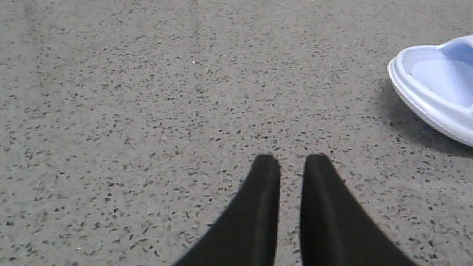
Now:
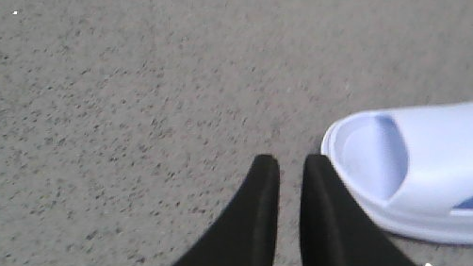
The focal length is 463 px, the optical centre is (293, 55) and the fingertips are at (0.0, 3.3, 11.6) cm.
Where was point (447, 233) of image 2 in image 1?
out of view
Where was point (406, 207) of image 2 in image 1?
out of view
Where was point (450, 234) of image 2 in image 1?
out of view
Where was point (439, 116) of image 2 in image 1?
out of view
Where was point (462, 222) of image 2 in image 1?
out of view
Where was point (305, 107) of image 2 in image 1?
[363, 57]
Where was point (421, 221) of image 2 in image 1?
out of view
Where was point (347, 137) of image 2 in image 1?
[414, 65]
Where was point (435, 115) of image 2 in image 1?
out of view
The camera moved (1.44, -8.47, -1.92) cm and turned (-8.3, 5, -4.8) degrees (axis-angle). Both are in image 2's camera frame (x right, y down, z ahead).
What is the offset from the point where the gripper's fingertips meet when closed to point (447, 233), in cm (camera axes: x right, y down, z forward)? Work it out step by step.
In image 1: out of view, so can't triangulate
Estimated depth ~ 27.4 cm
Right of the camera ~ 9.0 cm
Down from the camera ~ 10.4 cm
Offset = (right, down, depth) - fingertips = (9.0, 10.4, 27.4) - (0.0, 3.3, 11.6) = (9.0, 7.1, 15.8) cm
Would the fingertips close on that exact spot? no
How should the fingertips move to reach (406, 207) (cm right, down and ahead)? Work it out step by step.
In image 1: out of view, so can't triangulate
Estimated depth ~ 26.6 cm
Right of the camera ~ 6.4 cm
Down from the camera ~ 8.6 cm
Offset = (right, down, depth) - fingertips = (6.4, 8.6, 26.6) - (0.0, 3.3, 11.6) = (6.4, 5.3, 15.0) cm
Would the fingertips close on that exact spot? no
